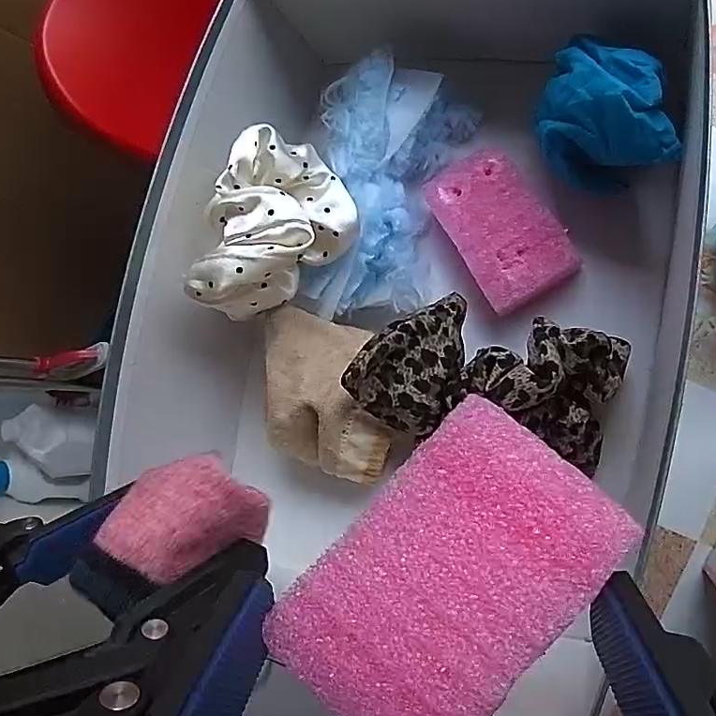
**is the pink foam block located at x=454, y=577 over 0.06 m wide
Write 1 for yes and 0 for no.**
0

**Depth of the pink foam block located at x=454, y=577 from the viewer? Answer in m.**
around 0.108 m

